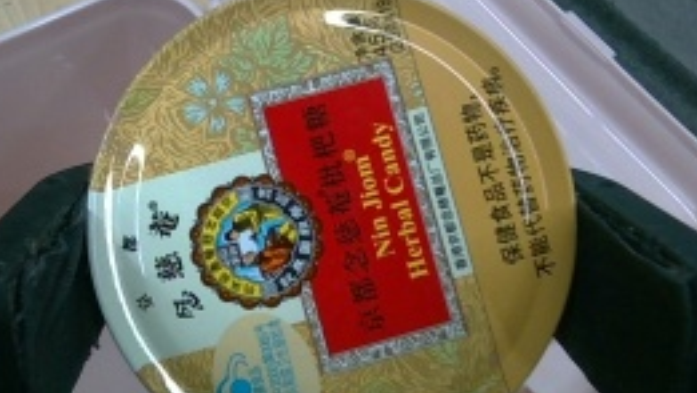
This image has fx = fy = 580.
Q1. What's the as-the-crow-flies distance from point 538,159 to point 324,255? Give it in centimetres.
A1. That's roughly 3.3 cm.

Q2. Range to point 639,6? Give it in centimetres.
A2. 137.1 cm or so.

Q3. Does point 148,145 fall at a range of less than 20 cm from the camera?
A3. Yes

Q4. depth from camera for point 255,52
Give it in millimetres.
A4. Maybe 80 mm.

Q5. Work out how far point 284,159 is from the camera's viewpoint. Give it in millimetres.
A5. It's 80 mm away.

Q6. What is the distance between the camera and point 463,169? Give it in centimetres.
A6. Depth: 8.5 cm.

